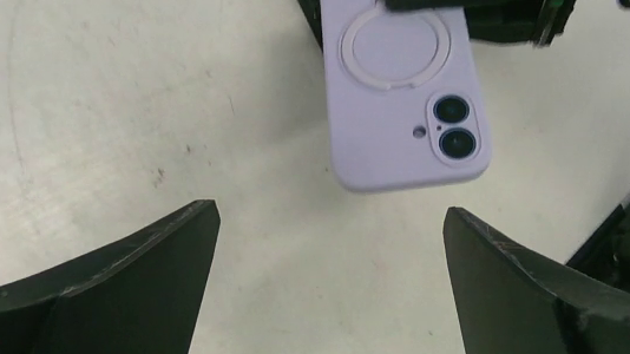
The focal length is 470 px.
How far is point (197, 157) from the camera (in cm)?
31.5
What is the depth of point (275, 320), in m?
0.32
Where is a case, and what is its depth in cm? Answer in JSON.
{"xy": [400, 73], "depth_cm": 22.9}
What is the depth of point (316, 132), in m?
0.36
